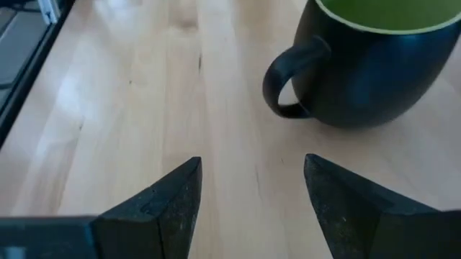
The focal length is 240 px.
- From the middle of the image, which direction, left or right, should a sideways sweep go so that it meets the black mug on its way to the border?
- right
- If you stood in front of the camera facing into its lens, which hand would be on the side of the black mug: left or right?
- left
